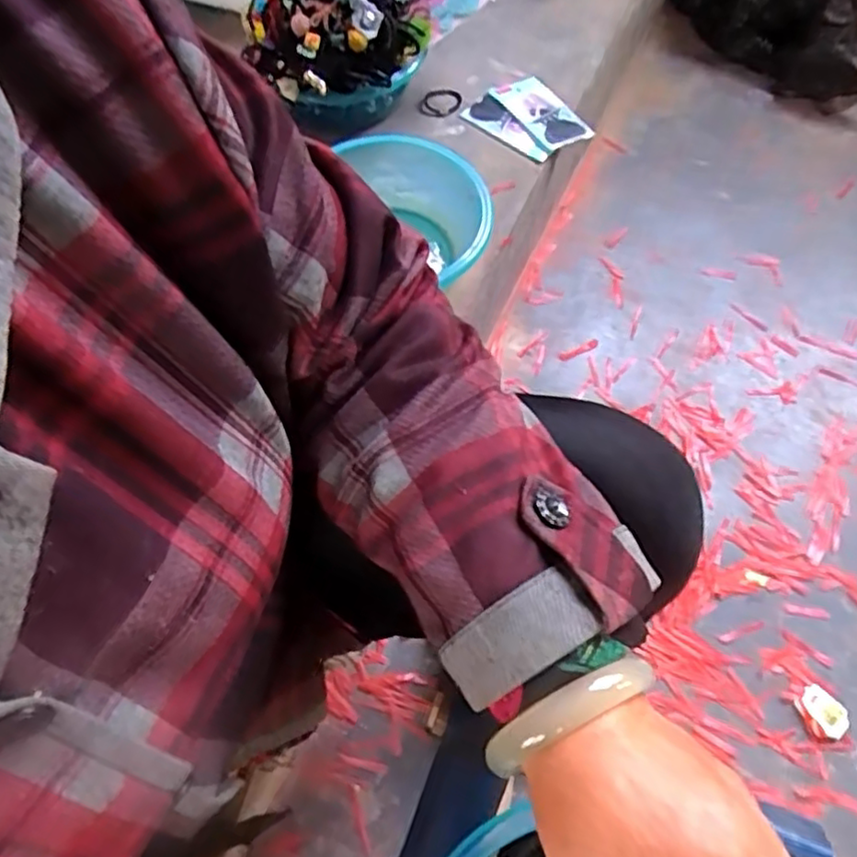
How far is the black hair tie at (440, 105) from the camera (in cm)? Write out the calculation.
Edges: (419, 103), (461, 103)
True size ≈ 5.8 cm
Size in the image = 461 - 419 = 42 px
Focal length ≈ 660 px
Distance from the camera = focal length * true size / size in the image = 660 * 5.8 / 42 = 91.1 cm
